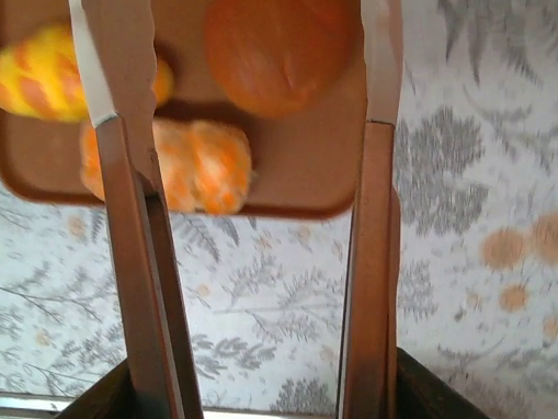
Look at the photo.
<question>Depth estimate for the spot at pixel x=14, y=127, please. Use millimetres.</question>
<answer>around 302 mm</answer>
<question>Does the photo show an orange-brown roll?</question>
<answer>yes</answer>
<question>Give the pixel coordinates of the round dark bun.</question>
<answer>x=277, y=32</answer>
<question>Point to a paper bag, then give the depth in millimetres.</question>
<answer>There isn't a paper bag in this view.</answer>
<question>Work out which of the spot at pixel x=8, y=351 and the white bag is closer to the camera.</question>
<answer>I don't see a white bag.</answer>
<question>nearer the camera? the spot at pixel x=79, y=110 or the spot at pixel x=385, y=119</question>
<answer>the spot at pixel x=385, y=119</answer>
